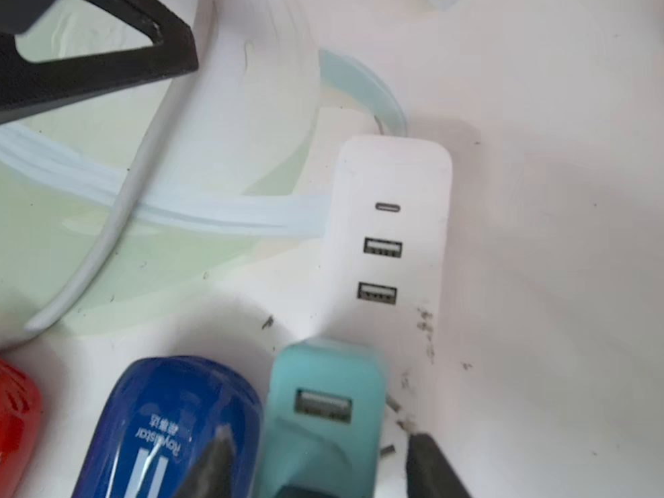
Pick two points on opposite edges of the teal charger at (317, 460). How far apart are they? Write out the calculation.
Real size: about 2.6 cm
Opposite edges: (259, 454), (377, 468)
Apparent size = sqrt((377 - 259)^2 + (468 - 454)^2) = 119 px
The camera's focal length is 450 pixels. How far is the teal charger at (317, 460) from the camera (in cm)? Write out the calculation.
Depth = focal length * real size / apparent size = 450 * 2.6 / 119 = 9.8 cm
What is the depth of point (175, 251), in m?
0.189
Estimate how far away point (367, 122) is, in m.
0.189
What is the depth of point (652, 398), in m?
0.150
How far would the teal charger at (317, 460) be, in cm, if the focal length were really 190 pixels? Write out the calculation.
Depth = focal length * real size / apparent size = 190 * 2.6 / 119 = 4.2 cm
